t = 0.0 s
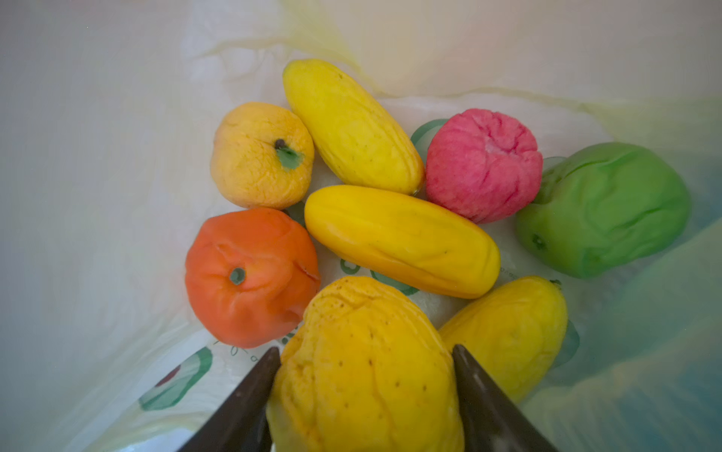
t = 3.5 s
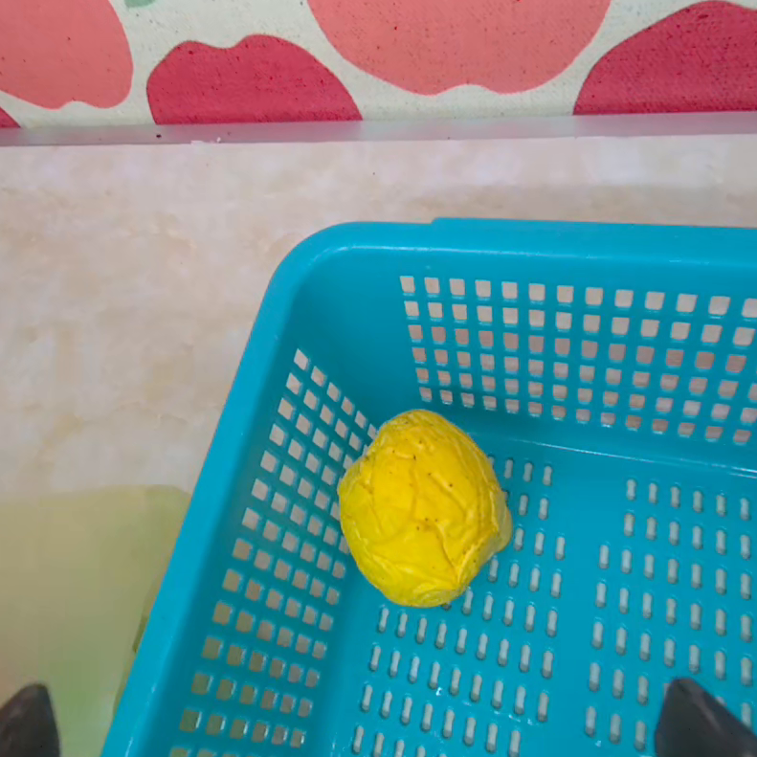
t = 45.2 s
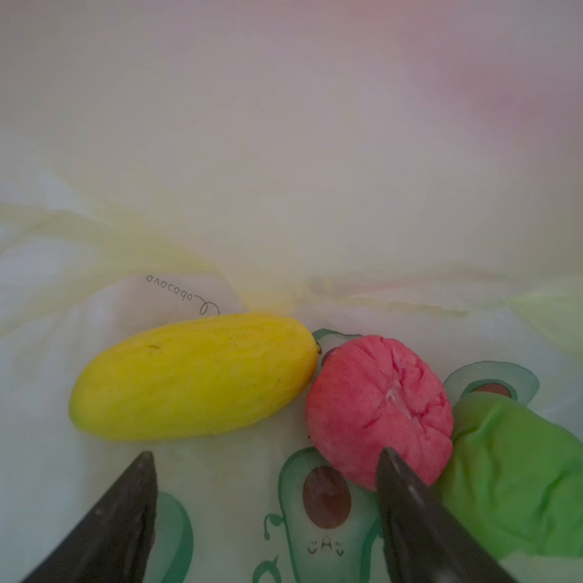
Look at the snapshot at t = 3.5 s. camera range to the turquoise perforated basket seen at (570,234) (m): 0.24
